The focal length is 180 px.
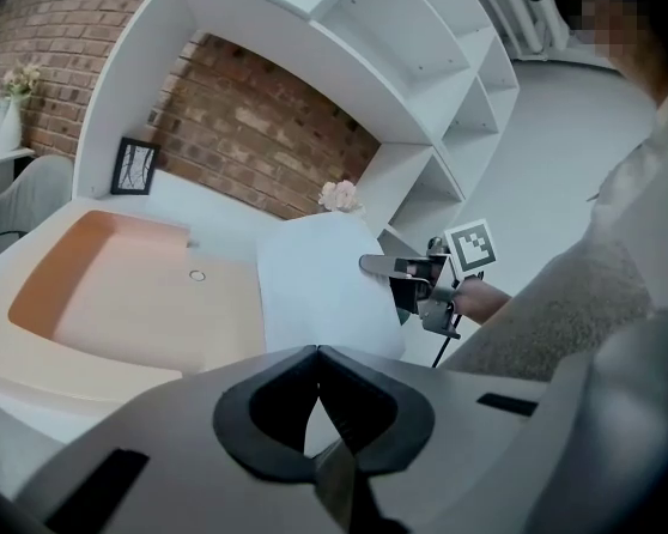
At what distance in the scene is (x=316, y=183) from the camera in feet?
2.13

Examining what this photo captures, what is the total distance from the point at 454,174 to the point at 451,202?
143 mm

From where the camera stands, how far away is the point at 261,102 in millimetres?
418

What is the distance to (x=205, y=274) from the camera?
0.986 feet

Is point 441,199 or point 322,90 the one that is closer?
point 322,90

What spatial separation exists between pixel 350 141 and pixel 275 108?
0.29 metres

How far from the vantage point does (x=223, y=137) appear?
43.4 cm

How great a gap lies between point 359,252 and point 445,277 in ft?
0.46

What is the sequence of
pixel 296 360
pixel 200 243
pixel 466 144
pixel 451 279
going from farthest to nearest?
pixel 466 144 > pixel 200 243 > pixel 451 279 > pixel 296 360

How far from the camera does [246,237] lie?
0.53m

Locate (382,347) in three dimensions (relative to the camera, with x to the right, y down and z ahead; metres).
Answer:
(0.079, 0.130, 0.277)

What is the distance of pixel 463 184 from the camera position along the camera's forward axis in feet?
1.72

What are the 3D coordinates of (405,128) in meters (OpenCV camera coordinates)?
(0.200, -0.369, 0.400)

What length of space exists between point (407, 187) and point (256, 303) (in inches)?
18.30

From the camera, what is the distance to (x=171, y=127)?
13.46 inches

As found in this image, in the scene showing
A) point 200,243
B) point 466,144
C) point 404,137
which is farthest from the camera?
point 466,144

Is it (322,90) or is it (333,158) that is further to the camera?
(333,158)

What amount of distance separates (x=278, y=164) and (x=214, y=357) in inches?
23.68

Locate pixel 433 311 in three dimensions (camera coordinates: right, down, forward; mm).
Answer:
(144, 65, 243)

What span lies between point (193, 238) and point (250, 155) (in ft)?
1.14

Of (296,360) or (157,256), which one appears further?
(157,256)

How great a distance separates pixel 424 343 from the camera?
603 millimetres

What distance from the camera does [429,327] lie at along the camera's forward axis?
245mm
